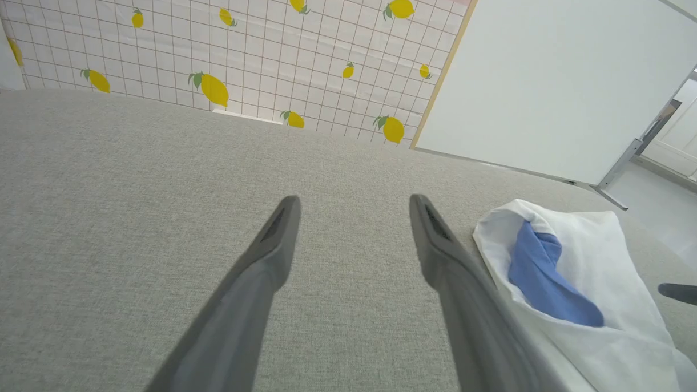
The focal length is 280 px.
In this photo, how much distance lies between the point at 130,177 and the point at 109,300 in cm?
12.5

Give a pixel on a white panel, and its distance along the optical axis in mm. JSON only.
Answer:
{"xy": [551, 75], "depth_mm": 1060}

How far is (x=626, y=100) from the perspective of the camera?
1.159m

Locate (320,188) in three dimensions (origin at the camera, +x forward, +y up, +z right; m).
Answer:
(0.297, 0.009, -0.029)

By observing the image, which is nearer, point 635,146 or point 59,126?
point 59,126

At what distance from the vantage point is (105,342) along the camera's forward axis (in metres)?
0.149

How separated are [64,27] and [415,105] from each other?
3.472 feet

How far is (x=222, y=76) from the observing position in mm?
824

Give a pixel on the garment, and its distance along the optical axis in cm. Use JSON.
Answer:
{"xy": [553, 282], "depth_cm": 22.0}

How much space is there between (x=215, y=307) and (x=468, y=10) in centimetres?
97.8

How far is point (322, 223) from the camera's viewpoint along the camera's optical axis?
257mm

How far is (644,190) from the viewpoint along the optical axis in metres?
1.959

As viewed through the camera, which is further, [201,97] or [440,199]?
[201,97]

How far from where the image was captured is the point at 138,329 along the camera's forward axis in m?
0.158

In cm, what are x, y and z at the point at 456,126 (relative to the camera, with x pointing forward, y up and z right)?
(116.3, 29.6, 45.9)

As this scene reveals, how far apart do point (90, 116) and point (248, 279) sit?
1.265 feet

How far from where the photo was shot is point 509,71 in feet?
3.405

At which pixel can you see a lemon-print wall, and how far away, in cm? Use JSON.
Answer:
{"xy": [209, 52], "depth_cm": 77.9}

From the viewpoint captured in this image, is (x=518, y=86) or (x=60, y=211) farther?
(x=518, y=86)

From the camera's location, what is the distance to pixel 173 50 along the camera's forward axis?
769 mm
